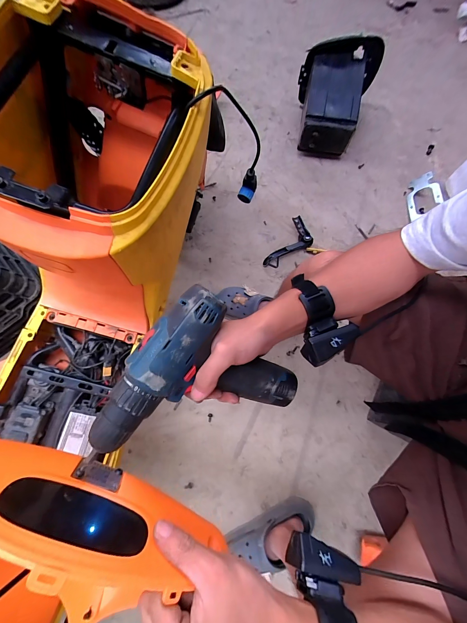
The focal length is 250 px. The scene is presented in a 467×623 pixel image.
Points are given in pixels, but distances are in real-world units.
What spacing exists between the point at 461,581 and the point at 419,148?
4.531 feet

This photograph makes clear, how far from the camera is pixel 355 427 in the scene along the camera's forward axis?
733mm

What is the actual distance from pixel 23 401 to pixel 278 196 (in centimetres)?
103.4

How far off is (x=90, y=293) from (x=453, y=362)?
63.6cm

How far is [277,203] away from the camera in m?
1.011

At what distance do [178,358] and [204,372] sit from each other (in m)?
0.031

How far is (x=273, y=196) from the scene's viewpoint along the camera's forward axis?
1019mm

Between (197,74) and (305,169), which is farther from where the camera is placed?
(305,169)

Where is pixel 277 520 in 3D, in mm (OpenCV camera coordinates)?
(109, 524, 632)

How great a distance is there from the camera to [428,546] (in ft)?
1.032

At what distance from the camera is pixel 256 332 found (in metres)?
0.275

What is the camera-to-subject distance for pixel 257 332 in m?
0.275

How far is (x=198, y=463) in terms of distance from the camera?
0.705 m

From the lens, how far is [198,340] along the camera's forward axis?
248mm

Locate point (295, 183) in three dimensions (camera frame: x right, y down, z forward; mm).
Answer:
(261, -537, 1053)

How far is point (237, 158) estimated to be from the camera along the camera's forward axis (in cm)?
113.3

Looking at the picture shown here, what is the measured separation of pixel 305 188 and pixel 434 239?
88.1cm

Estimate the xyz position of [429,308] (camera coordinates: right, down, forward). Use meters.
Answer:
(0.279, -0.005, 0.359)

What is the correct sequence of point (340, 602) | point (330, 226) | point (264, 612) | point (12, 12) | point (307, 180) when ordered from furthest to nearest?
1. point (307, 180)
2. point (330, 226)
3. point (12, 12)
4. point (340, 602)
5. point (264, 612)

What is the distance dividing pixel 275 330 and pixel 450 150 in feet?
4.312

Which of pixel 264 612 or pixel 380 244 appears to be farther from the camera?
pixel 380 244

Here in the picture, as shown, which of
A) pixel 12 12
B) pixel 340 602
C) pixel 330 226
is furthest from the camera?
pixel 330 226

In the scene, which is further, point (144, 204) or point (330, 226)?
point (330, 226)
